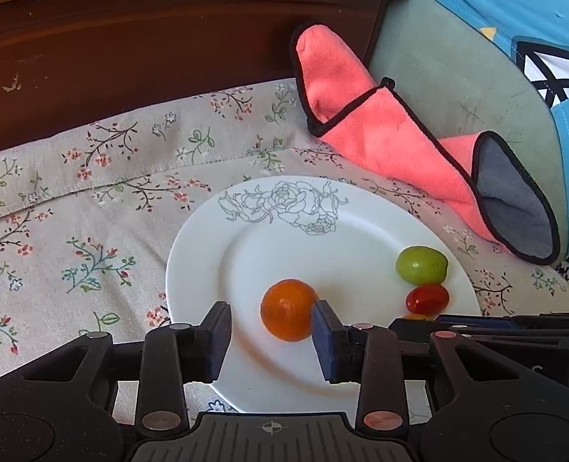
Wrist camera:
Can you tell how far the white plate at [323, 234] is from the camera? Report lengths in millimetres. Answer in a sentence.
The white plate at [323, 234] is at a depth of 272 mm.
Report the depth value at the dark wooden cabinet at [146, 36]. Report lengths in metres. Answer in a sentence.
The range from the camera to the dark wooden cabinet at [146, 36] is 0.251 m.
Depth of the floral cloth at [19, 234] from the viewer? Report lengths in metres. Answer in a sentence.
The floral cloth at [19, 234] lies at roughly 0.219 m from the camera.
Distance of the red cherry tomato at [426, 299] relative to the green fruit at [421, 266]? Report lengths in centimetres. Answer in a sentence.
Going straight from the green fruit at [421, 266] to the red cherry tomato at [426, 299] covers 2.4 cm.
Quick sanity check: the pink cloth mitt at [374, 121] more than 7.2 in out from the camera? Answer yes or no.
Yes.
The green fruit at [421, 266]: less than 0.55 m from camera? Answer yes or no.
Yes.
